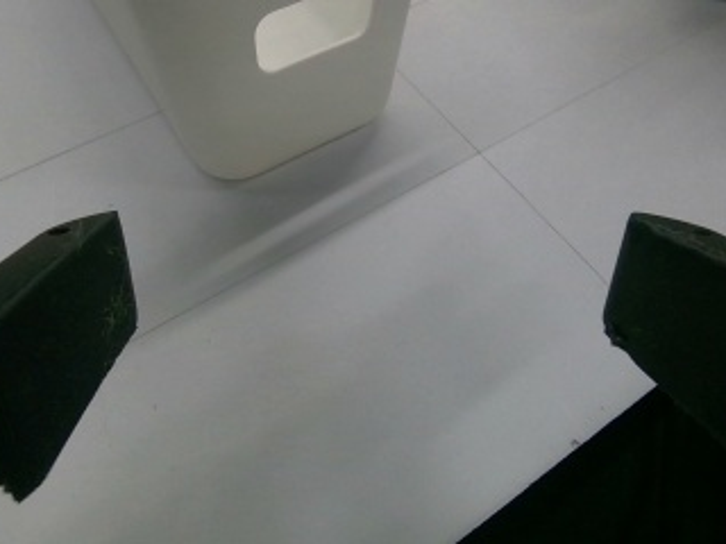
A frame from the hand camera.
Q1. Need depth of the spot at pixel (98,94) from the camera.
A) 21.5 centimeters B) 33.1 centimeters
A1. A

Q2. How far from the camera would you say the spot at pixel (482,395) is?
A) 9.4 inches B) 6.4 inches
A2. B

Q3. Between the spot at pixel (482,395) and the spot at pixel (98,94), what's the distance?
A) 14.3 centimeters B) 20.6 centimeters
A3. B

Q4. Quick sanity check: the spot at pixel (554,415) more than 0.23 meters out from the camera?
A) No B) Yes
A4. A

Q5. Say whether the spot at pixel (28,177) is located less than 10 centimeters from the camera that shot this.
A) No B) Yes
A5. A

